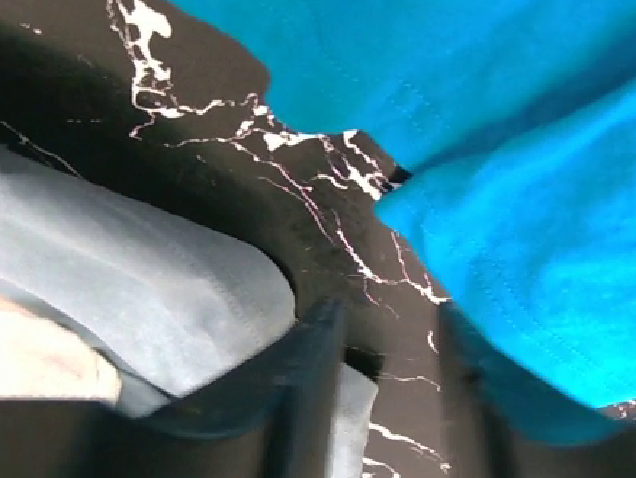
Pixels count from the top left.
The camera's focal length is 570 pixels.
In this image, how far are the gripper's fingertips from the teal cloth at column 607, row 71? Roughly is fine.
79 mm
